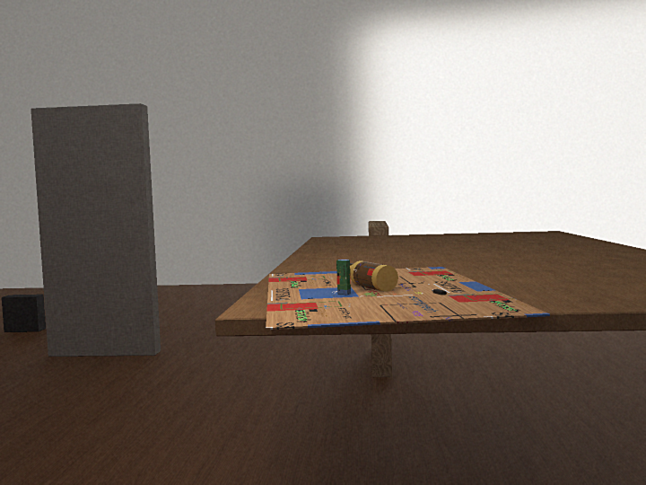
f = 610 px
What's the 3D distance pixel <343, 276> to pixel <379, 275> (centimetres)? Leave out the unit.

6.6

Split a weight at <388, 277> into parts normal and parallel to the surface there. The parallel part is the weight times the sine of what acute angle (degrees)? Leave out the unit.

90

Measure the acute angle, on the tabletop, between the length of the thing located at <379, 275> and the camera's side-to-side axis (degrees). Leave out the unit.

63

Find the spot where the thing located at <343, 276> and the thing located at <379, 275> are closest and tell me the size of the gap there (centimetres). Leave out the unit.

4.1

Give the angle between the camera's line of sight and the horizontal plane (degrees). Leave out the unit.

5

